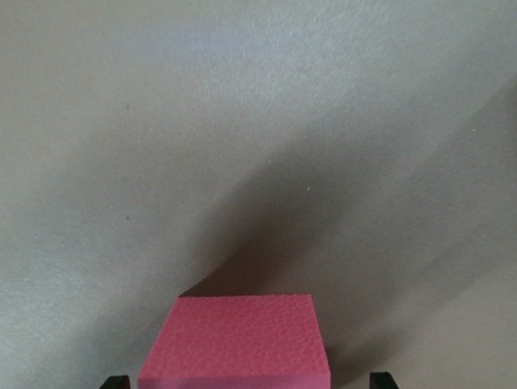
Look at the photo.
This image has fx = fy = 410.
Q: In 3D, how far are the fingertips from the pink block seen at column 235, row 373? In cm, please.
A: Distance is 4.9 centimeters.
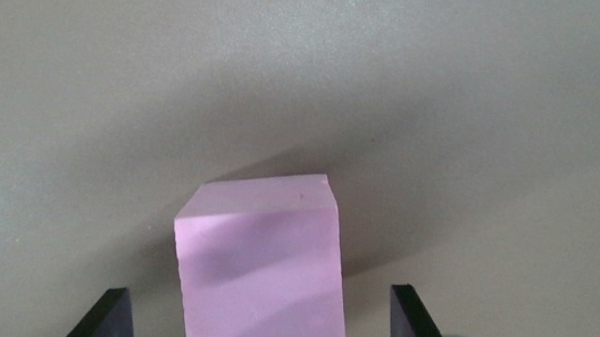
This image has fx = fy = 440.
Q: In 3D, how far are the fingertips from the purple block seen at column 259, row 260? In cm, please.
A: Distance is 1.5 centimeters.
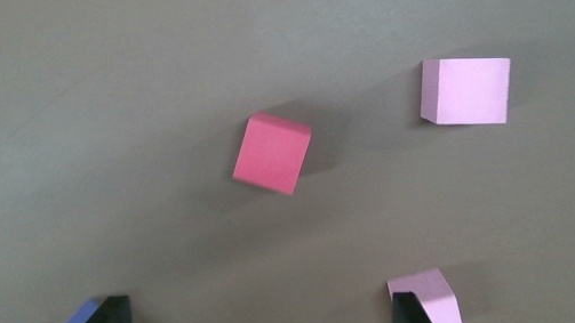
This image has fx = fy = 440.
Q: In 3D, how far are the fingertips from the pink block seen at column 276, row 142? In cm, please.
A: Distance is 25.6 centimeters.
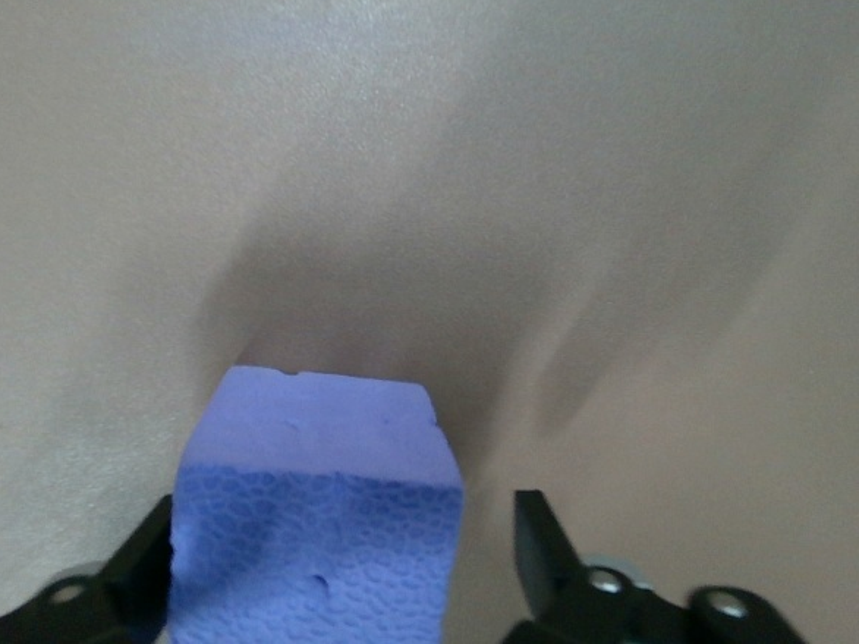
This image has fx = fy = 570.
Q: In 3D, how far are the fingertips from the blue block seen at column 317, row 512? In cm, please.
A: Distance is 5.5 centimeters.
